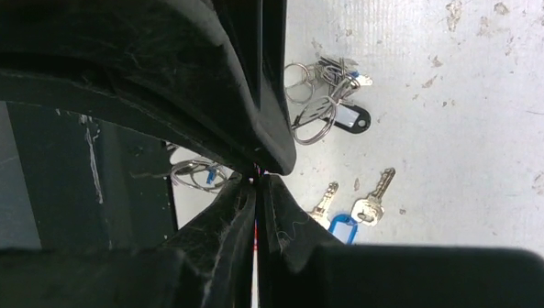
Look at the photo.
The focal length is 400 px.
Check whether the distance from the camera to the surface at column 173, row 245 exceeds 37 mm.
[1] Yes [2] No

1

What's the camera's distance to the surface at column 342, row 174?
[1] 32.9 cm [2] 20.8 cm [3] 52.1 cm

1

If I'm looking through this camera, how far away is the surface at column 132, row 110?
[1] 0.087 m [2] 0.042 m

1

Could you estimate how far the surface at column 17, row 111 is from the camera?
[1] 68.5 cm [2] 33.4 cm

2

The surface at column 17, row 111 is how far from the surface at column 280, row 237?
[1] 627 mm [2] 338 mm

2

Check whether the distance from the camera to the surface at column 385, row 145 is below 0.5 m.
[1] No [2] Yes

2

